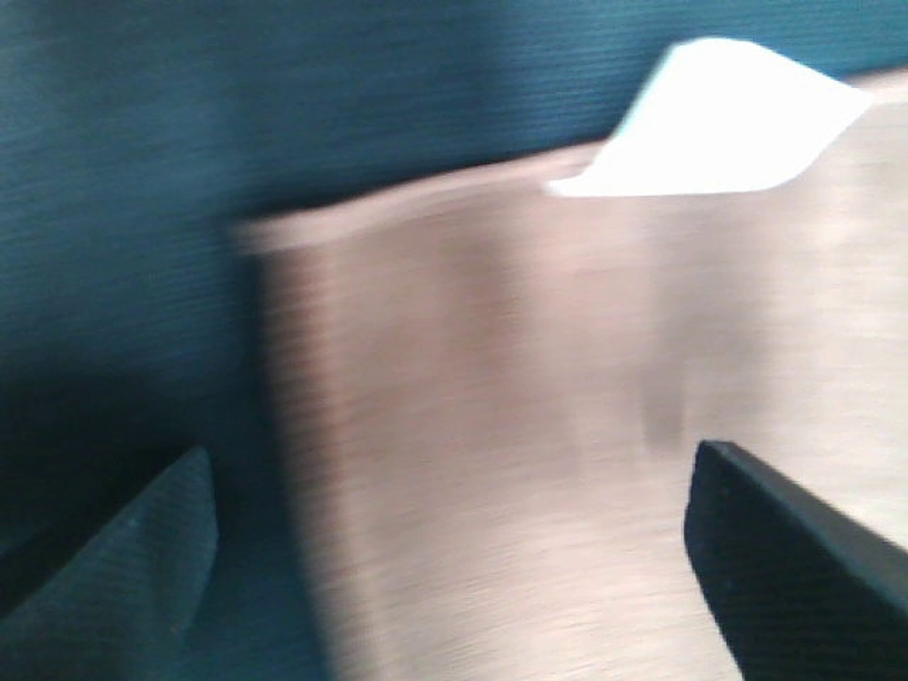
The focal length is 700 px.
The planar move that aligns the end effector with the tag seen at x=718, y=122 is 4.6 cm to the right and 6.0 cm up.
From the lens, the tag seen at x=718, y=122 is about 12.0 cm away.
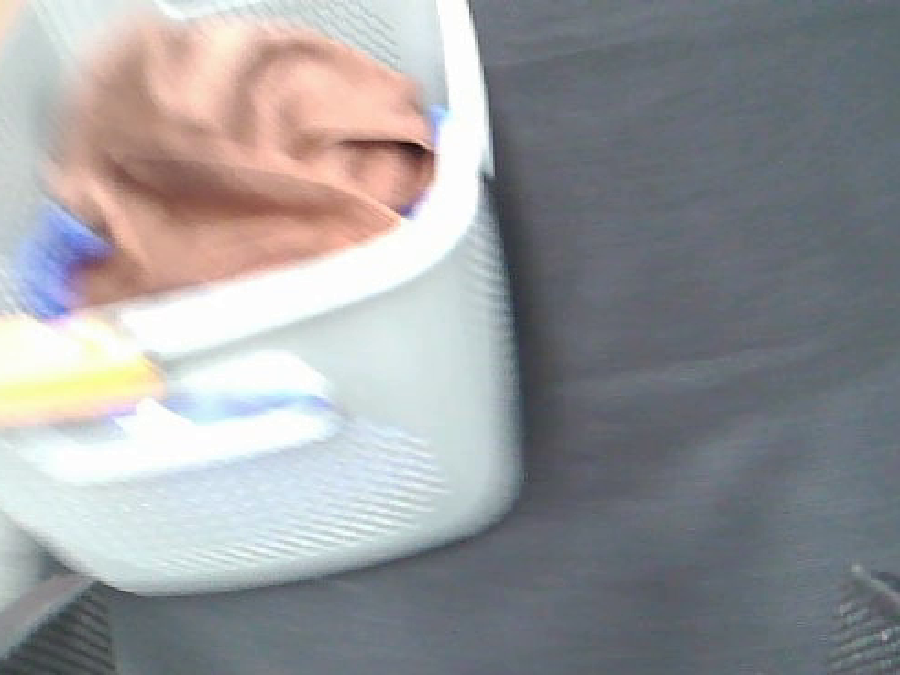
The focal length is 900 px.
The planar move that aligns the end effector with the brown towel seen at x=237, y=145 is 12.5 cm to the left and 2.5 cm up.
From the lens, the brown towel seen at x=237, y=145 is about 51.0 cm away.
